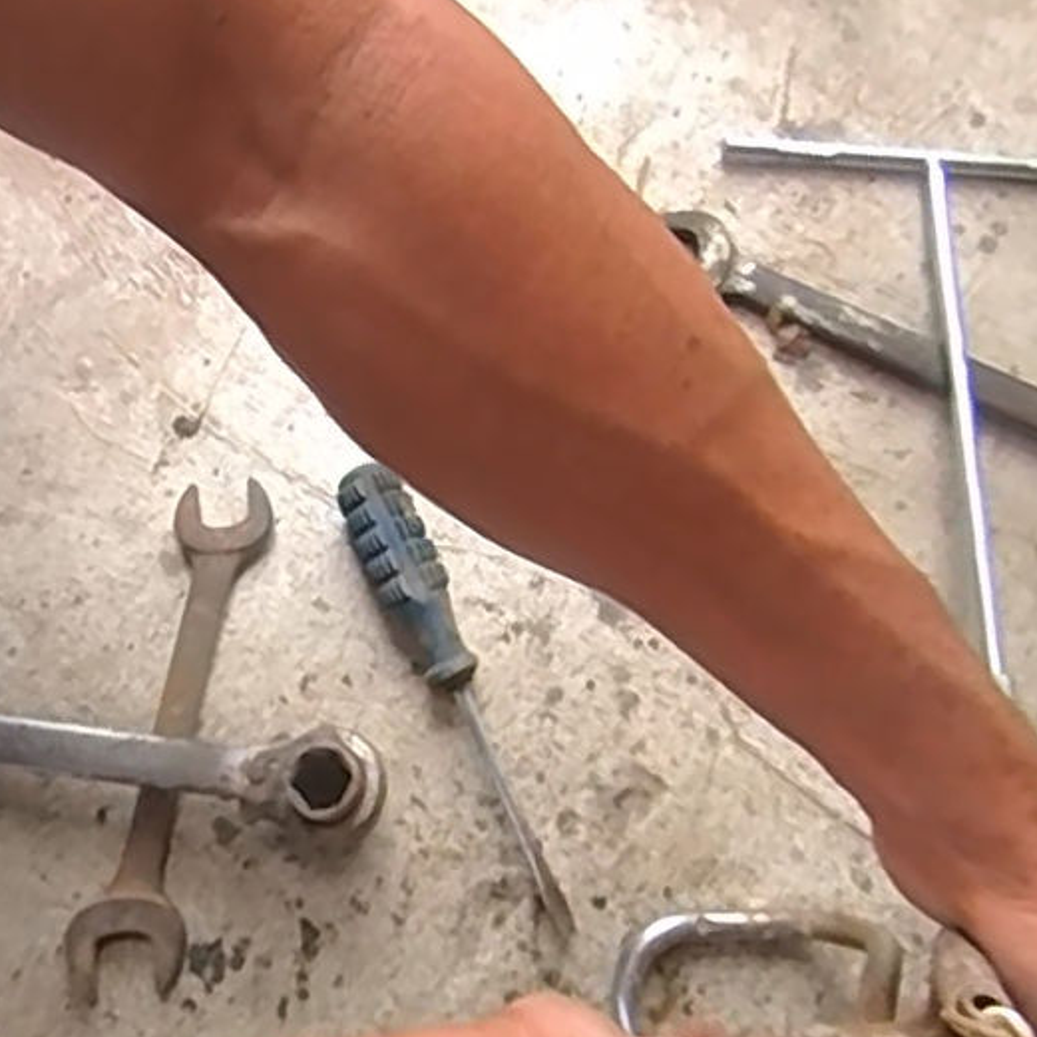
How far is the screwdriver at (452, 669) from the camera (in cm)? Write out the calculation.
Edge pixels: (359, 466), (559, 935)
Real size across the line of sight ≈ 19.8 cm
Size in pixels = √((559 − 359)² + (935 − 466)²) = 510 px
Focal length ≈ 1150 px
Distance from the camera = focal length × real size ÷ size in pixels = 1150 × 19.8 ÷ 510 = 44.6 cm
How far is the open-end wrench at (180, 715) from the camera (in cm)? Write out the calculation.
Edge pixels: (197, 490), (88, 1006)
Real size across the line of sight ≈ 20.7 cm
Size in pixels = √((197 − 88)² + (1006 − 490)²) = 527 px
Distance from the camera = focal length × real size ÷ size in pixels = 1150 × 20.7 ÷ 527 = 45.2 cm
